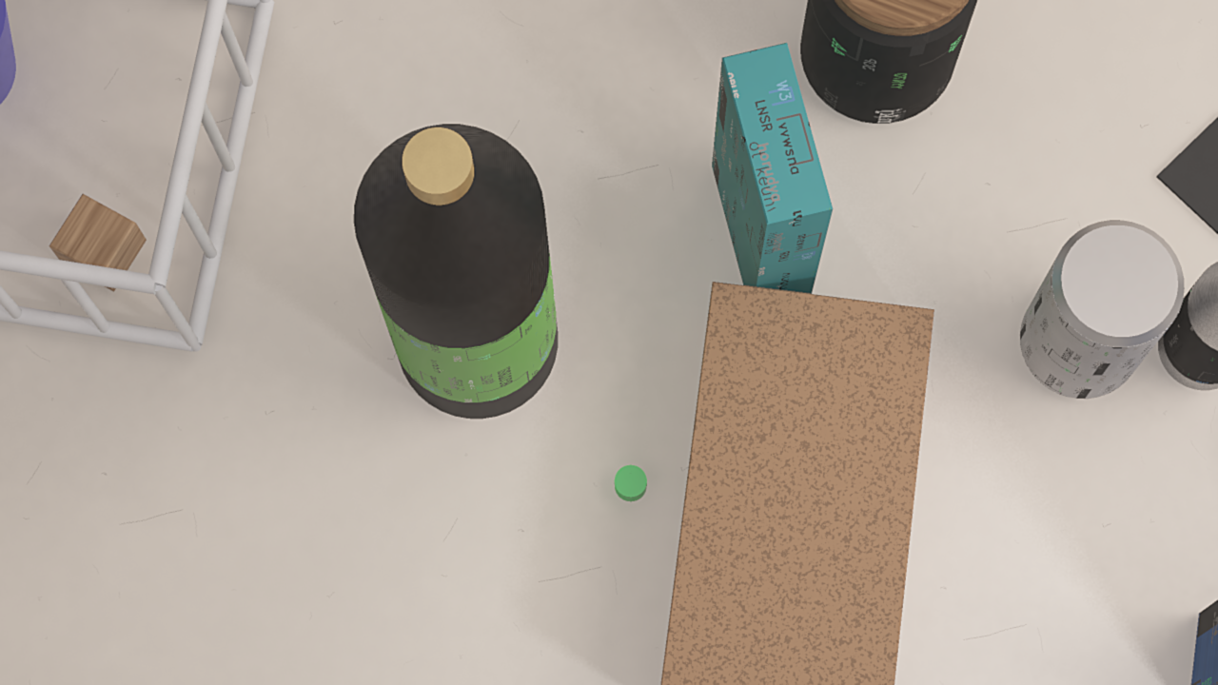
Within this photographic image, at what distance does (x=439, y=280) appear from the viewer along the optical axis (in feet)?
3.915

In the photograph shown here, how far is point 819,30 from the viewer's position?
4.566 feet

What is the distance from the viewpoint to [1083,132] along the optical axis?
1469mm

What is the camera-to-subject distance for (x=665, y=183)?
1.464 metres

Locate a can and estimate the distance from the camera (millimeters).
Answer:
[1101, 308], 1318 millimeters

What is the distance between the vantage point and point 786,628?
1.339 meters

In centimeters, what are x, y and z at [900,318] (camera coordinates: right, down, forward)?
(15.2, -1.3, 137.8)

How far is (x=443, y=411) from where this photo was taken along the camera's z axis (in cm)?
143.0

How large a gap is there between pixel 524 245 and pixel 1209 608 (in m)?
0.428

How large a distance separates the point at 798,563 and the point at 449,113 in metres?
0.329

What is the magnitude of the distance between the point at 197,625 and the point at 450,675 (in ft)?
0.450

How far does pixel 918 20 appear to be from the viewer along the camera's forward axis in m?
1.332

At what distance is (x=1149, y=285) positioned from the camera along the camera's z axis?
1.320 meters

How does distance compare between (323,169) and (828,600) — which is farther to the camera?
(323,169)

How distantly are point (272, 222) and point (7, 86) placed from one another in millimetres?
166

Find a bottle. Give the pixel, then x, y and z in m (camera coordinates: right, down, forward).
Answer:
(461, 267), at (-0.066, -0.033, 1.188)

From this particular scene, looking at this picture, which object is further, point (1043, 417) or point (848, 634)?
point (1043, 417)

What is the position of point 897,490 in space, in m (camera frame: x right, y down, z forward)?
(0.148, 0.076, 1.356)

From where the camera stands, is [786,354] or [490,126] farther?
[490,126]
